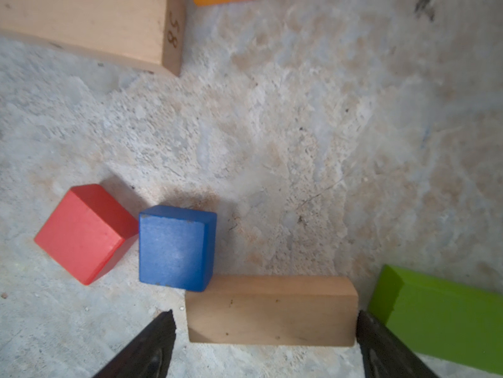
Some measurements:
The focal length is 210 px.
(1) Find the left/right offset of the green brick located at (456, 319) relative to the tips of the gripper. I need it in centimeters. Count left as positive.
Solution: -8.2
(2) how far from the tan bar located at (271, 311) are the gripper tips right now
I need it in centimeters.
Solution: 0.8
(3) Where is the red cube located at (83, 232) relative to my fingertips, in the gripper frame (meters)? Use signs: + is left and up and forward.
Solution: [0.075, 0.037, 0.014]
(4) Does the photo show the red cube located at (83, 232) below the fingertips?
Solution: nope
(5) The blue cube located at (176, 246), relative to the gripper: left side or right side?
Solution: left
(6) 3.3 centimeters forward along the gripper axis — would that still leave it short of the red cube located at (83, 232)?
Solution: nope
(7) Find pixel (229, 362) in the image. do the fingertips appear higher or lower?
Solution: higher
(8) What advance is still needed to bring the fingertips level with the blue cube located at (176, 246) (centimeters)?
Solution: 1.0
